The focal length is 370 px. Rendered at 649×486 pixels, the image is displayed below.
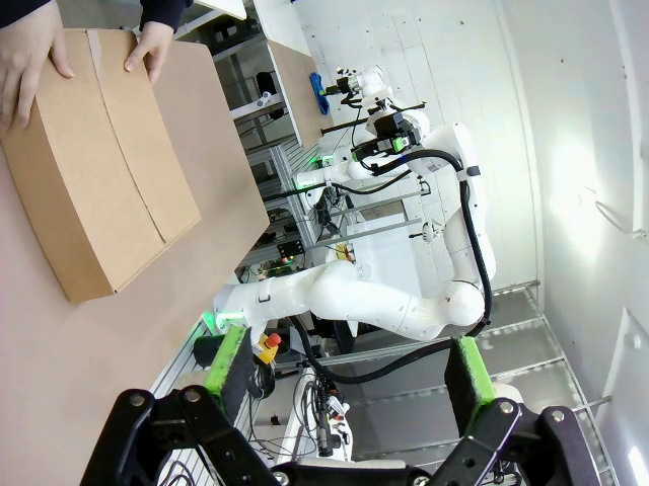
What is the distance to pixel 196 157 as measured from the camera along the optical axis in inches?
31.57

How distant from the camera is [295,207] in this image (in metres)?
1.89

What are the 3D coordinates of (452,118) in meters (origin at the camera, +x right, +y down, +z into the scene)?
(1.144, -1.154, 3.011)

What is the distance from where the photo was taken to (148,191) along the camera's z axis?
19.05 inches

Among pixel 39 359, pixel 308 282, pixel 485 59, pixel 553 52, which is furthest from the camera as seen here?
pixel 485 59

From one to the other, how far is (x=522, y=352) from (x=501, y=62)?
8.613 feet

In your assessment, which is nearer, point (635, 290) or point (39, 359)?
point (39, 359)

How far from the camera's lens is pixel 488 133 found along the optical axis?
299.8 cm

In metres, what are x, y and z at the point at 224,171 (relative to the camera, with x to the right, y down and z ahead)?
(-0.259, -0.199, 0.919)

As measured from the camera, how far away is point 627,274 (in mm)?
1747

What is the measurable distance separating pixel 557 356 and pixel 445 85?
8.625 ft

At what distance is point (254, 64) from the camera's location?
2.98 meters

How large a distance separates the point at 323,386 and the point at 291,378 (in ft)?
0.47

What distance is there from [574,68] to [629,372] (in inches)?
82.22

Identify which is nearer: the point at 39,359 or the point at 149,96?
the point at 39,359

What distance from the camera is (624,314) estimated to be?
1.83m

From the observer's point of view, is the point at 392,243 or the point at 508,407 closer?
the point at 508,407

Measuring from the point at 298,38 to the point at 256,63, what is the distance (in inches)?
35.99

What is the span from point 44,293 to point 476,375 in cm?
49.2

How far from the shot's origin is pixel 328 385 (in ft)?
4.34

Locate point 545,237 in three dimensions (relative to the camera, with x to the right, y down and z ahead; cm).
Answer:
(217.6, -10.8, 318.5)

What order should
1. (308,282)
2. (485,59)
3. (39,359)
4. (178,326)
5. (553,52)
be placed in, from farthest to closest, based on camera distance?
(485,59) → (553,52) → (308,282) → (178,326) → (39,359)

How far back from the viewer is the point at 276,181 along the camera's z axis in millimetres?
2335
